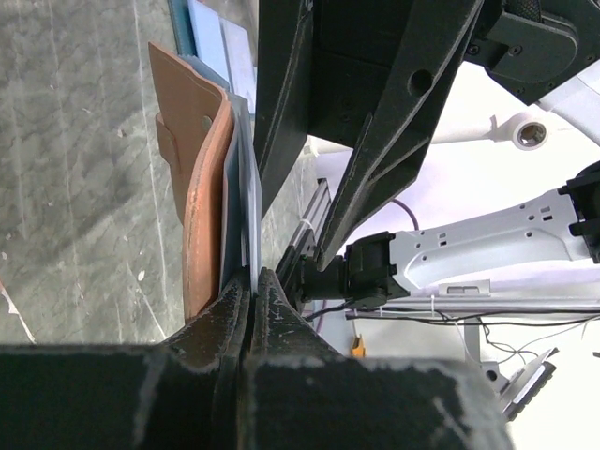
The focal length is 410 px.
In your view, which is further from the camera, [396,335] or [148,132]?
[396,335]

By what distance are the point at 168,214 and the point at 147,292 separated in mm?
63

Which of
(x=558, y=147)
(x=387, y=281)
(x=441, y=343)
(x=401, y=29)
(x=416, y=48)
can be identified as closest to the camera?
(x=416, y=48)

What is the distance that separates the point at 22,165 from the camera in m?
0.189

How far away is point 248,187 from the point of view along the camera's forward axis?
120mm

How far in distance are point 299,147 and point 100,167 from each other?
0.125m

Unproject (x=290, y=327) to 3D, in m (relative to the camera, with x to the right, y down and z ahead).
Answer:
(-0.002, 0.022, 0.088)

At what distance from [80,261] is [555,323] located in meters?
0.881

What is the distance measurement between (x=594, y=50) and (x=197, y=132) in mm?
230

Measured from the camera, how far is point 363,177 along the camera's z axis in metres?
0.158

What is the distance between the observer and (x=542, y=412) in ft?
3.029

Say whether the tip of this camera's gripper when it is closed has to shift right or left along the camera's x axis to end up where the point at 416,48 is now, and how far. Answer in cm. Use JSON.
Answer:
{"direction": "right", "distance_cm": 5.6}

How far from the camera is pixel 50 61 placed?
0.209 m

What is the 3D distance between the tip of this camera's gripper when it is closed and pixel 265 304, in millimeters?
46

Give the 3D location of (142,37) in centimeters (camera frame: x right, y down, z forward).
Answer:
(-11.5, -13.6, 28.7)

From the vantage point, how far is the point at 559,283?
0.836 metres

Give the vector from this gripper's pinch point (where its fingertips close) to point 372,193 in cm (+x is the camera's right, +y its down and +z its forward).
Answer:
(4.9, -3.3, 4.6)

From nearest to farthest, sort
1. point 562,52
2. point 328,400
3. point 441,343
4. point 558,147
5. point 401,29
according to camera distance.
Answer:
point 328,400 < point 401,29 < point 562,52 < point 558,147 < point 441,343

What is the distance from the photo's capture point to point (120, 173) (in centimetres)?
25.5

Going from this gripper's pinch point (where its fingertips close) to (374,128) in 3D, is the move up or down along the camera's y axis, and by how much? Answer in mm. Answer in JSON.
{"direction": "up", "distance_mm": 55}

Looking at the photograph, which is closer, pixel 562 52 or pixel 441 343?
pixel 562 52

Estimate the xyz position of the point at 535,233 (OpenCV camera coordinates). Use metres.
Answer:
(0.236, 0.009, 0.420)

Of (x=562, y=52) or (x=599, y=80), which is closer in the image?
(x=562, y=52)

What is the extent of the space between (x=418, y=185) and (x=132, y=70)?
616 millimetres

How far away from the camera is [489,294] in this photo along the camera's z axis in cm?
85.9

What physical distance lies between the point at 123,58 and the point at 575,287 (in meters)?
0.897

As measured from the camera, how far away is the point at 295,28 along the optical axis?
0.515 feet
